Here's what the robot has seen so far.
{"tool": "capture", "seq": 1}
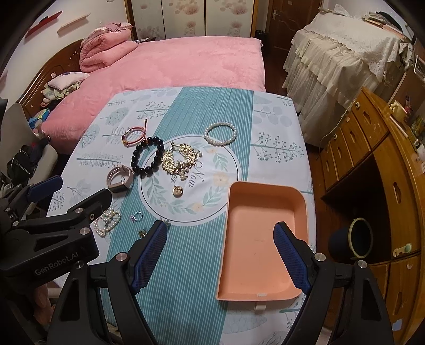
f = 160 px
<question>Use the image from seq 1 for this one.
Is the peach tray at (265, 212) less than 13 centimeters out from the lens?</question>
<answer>Nope</answer>
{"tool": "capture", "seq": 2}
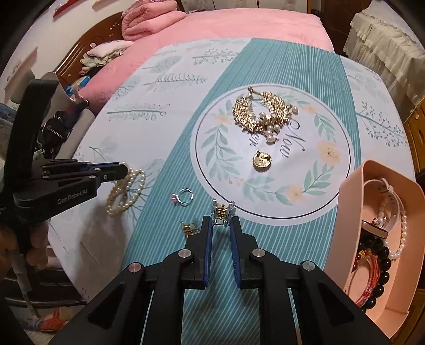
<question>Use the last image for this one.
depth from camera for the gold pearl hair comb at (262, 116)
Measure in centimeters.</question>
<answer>18.8</answer>
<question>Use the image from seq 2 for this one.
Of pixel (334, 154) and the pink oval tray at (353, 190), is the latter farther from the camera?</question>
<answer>Nope</answer>
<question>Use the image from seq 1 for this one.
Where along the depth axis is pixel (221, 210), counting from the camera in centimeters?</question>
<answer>28.4</answer>
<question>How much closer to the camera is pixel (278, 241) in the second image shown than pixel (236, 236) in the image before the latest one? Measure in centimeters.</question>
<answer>12.2</answer>
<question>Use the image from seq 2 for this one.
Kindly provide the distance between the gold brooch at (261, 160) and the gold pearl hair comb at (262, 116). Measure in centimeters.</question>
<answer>6.4</answer>
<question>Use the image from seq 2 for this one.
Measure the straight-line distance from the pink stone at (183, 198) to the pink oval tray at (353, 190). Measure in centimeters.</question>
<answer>17.0</answer>
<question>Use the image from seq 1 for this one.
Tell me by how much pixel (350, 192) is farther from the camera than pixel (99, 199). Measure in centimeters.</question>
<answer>70.4</answer>
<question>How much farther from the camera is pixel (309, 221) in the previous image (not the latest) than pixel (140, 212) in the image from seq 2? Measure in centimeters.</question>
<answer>9.3</answer>
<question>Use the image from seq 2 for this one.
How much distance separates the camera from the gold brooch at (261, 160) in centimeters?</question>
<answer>16.7</answer>
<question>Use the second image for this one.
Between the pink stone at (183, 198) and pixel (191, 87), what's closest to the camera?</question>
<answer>pink stone at (183, 198)</answer>
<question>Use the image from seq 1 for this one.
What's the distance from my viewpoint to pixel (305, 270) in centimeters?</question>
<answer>6.8</answer>
